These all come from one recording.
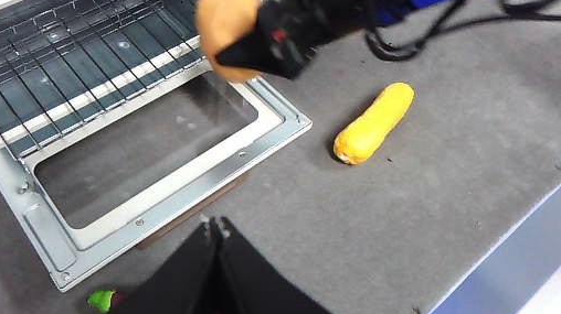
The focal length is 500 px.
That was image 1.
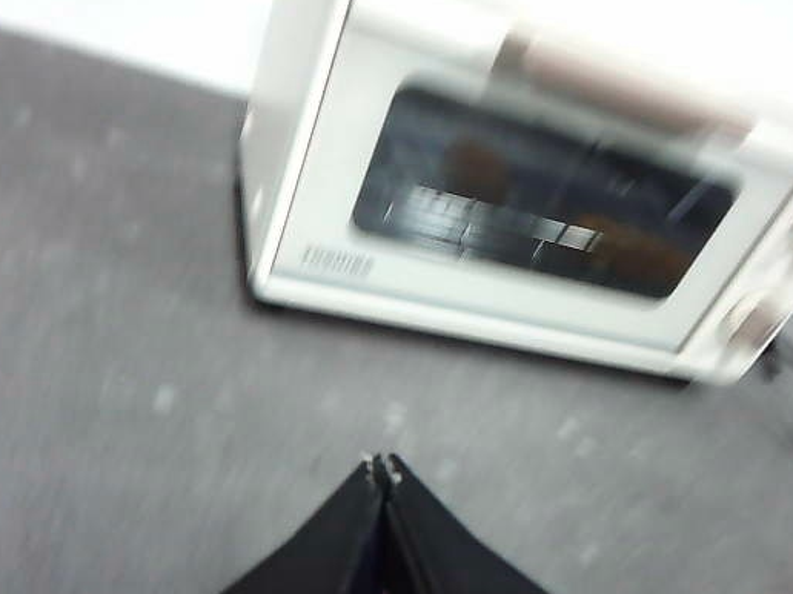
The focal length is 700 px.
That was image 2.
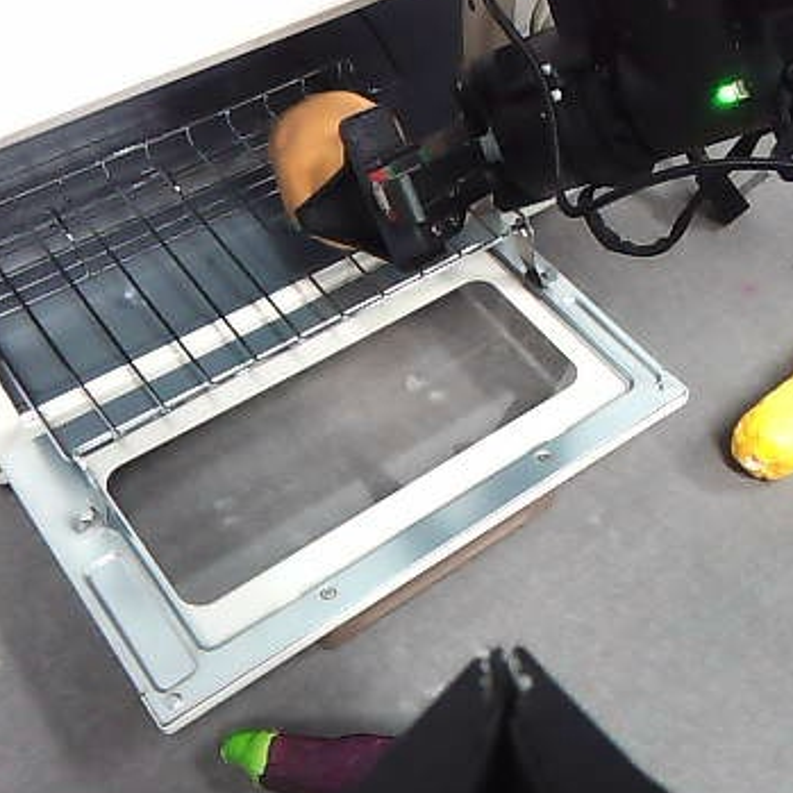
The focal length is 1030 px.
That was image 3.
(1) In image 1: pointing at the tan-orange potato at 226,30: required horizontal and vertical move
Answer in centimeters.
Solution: Just 0.8 cm to the right and 0.7 cm up.
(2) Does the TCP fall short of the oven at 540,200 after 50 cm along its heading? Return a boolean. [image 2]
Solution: False
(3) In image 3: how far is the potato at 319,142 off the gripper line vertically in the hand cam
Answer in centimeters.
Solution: About 4.9 cm up.
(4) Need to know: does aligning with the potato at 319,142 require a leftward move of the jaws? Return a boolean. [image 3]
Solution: True
